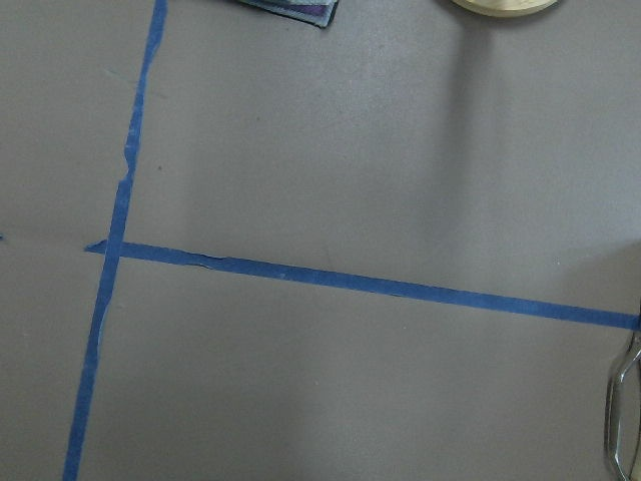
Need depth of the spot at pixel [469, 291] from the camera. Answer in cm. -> about 31.0 cm
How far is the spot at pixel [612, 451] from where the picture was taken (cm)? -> about 30.2 cm
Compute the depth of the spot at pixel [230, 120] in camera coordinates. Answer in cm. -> about 31.6 cm
